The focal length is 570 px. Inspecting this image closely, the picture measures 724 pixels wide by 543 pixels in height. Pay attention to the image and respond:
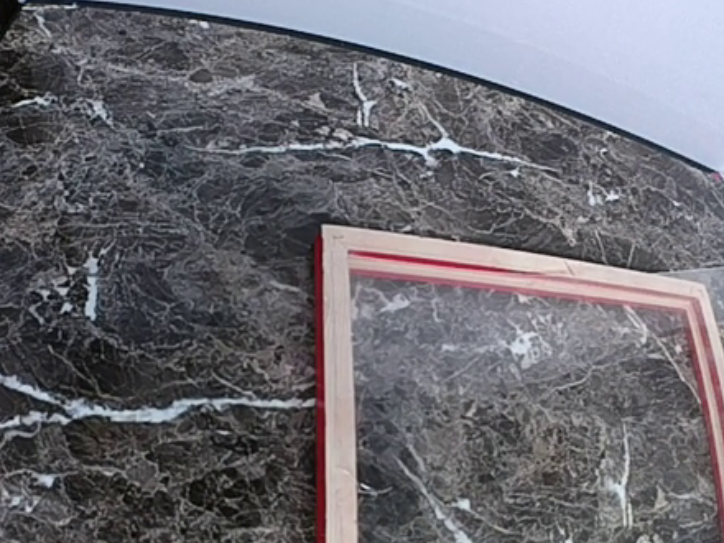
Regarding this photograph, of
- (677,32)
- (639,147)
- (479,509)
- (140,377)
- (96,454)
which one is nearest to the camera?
(96,454)

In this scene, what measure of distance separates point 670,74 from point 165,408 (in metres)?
0.528

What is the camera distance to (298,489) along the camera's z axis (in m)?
0.270

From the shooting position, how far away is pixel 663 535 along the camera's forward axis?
32.3 centimetres

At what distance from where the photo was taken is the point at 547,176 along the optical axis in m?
0.443

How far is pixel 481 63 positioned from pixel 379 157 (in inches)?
6.86

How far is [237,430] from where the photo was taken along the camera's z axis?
275 mm

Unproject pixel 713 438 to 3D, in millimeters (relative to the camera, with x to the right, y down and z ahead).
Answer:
(283, 125, 377)

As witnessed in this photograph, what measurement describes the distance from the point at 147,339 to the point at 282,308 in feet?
0.254

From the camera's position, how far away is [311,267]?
33.4 cm

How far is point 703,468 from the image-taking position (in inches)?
14.22

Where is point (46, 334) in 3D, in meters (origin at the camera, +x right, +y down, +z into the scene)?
(-0.166, 0.032, 0.264)

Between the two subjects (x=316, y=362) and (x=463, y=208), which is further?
(x=463, y=208)

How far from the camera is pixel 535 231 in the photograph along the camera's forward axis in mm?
409

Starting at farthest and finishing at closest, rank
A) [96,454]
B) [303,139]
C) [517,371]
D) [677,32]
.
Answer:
1. [677,32]
2. [303,139]
3. [517,371]
4. [96,454]

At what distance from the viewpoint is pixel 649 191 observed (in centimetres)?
48.9

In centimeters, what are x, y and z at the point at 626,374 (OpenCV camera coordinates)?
(19.2, 7.1, 37.5)

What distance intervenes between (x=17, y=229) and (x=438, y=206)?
10.75 inches

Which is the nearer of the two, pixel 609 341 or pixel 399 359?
pixel 399 359

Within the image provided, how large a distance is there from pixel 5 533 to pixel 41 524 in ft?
0.065

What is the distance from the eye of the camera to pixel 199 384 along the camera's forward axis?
0.279m

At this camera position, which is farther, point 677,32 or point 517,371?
point 677,32

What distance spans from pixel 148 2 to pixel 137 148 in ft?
0.592
